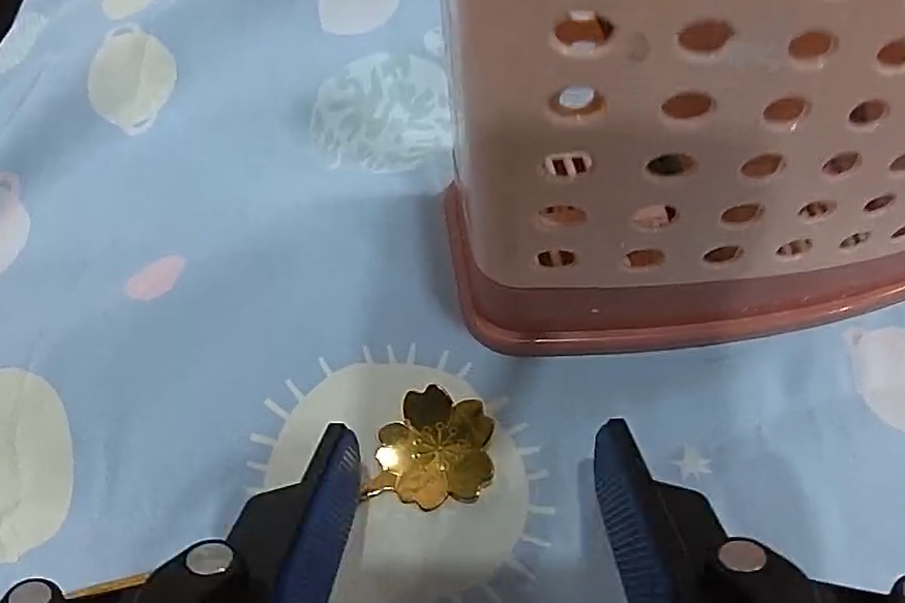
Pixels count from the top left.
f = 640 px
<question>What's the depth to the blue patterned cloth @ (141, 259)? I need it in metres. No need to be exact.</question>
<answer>about 0.17 m</answer>
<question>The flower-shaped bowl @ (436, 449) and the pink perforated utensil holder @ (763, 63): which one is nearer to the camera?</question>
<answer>the pink perforated utensil holder</answer>
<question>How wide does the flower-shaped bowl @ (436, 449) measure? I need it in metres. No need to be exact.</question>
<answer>about 0.03 m</answer>
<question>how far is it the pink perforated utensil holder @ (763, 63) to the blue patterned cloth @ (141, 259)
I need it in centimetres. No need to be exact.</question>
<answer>about 17 cm</answer>
